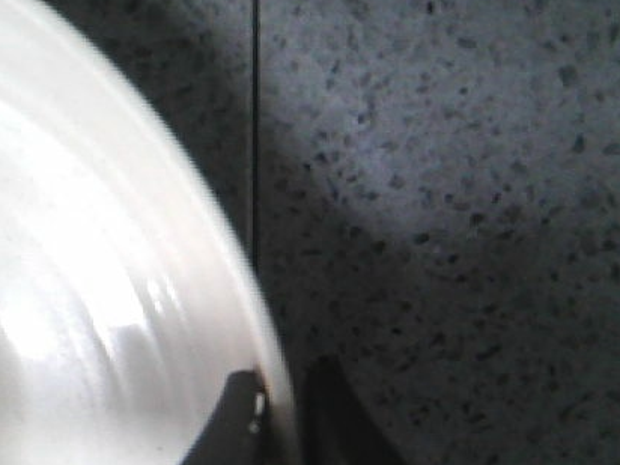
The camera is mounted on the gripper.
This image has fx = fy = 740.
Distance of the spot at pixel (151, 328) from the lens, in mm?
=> 131 millimeters
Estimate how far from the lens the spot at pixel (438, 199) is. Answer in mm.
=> 131 millimeters
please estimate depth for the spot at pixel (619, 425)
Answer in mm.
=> 132 millimeters
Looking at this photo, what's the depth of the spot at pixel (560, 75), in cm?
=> 12.6 centimeters
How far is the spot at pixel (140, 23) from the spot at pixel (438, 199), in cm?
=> 6.2 centimeters
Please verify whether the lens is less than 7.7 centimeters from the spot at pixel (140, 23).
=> no
